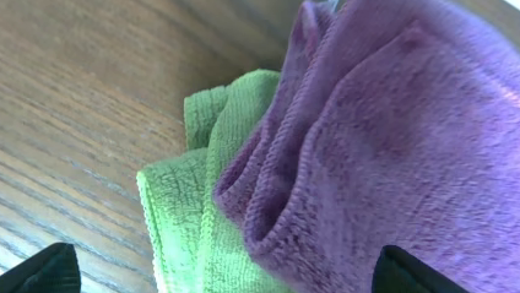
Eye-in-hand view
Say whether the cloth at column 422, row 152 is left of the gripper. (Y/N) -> N
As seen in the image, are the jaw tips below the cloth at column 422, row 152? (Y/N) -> Y
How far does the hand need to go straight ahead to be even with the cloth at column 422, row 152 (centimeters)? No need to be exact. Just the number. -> 6
